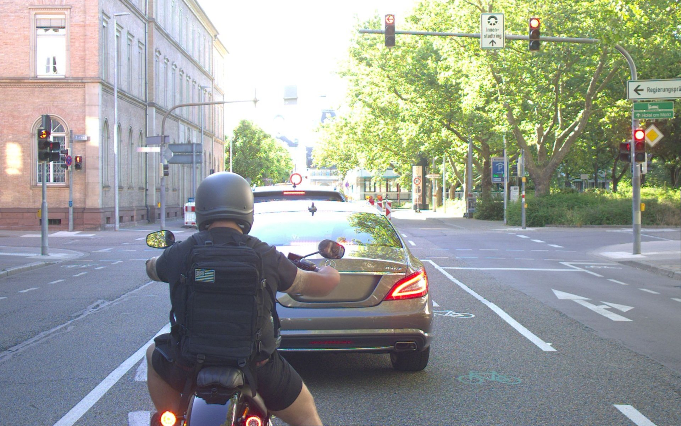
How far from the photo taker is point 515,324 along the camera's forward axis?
14181 millimetres

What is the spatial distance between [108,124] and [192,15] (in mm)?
25965

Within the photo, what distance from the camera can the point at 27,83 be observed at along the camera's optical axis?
48.3 m

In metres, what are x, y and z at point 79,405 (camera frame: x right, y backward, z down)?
(-1.88, -8.85, 1.42)

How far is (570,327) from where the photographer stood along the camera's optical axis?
1404 centimetres

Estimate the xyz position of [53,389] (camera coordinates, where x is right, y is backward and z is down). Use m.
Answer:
(-2.25, -9.60, 1.42)

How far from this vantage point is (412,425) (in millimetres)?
7992

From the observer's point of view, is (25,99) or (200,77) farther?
(200,77)

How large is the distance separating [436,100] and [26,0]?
2803 cm

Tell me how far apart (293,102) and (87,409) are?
43467 mm

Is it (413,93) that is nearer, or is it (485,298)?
(485,298)

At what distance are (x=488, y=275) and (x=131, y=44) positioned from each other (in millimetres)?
34348

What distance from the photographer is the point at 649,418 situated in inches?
331

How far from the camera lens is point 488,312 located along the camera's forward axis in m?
15.5

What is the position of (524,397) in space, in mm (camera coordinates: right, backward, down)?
(1396, -9114, 1406)

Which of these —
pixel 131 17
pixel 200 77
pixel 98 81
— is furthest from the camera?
pixel 200 77

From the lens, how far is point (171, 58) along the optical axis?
6372 cm

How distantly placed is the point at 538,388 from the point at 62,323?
23.1ft

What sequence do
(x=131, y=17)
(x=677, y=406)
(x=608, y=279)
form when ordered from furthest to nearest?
1. (x=131, y=17)
2. (x=608, y=279)
3. (x=677, y=406)

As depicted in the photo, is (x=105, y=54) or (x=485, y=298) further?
(x=105, y=54)

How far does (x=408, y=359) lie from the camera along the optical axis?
33.2 ft

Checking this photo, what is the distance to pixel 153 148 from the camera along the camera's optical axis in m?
52.0

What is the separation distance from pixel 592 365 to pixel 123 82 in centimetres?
4264
